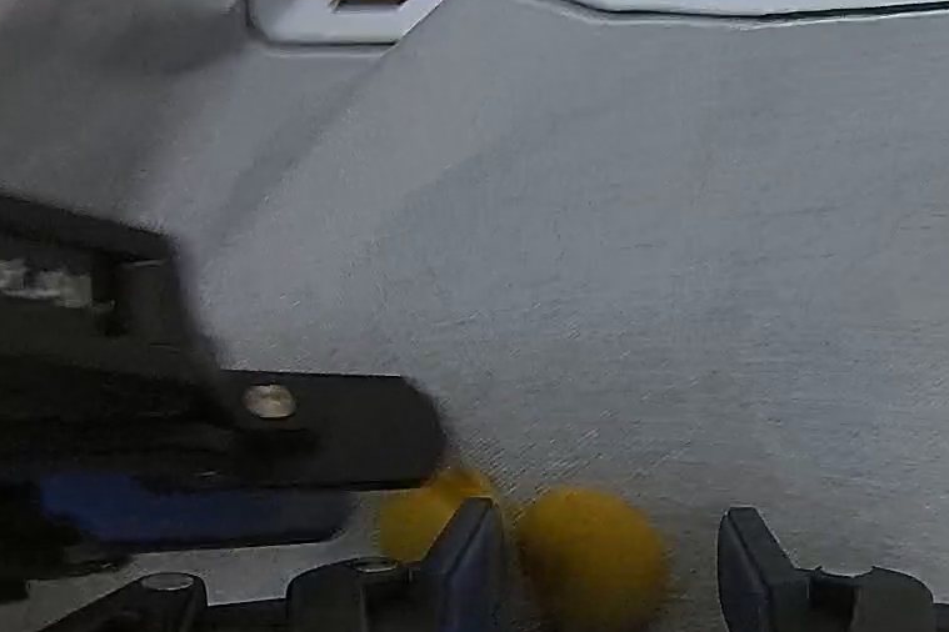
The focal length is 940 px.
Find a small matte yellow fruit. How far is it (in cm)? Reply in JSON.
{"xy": [595, 560], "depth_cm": 15.9}
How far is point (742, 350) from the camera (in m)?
0.205
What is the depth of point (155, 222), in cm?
28.6
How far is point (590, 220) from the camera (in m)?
0.238
